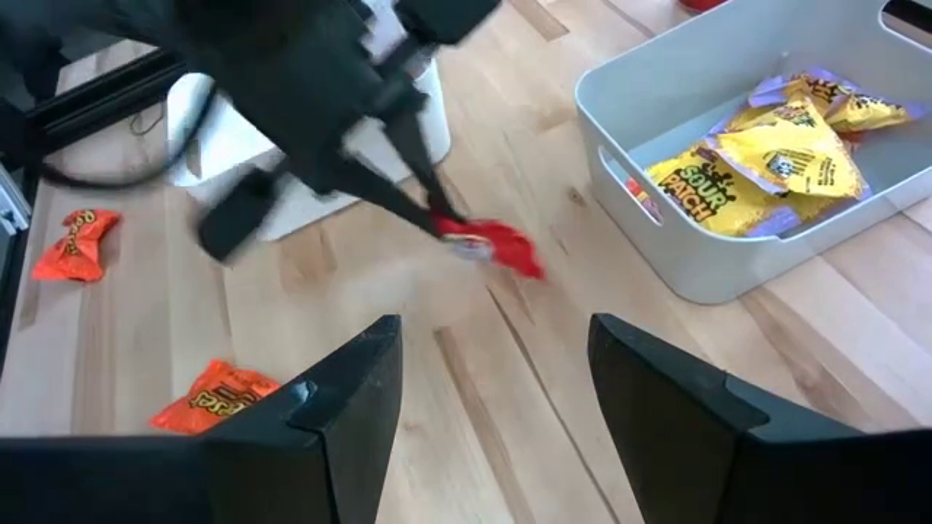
Q: Is the red packet at [69, 262] positioned less than 30 centimeters from the arm's fingertips?
A: No
Q: How distant is the yellow Sour Patch packet at [717, 195] from the gripper fingertips?
A: ~21.4 centimeters
Q: I'd like the distance from the camera to the yellow candy packet at [788, 152].
A: ~24.7 centimeters
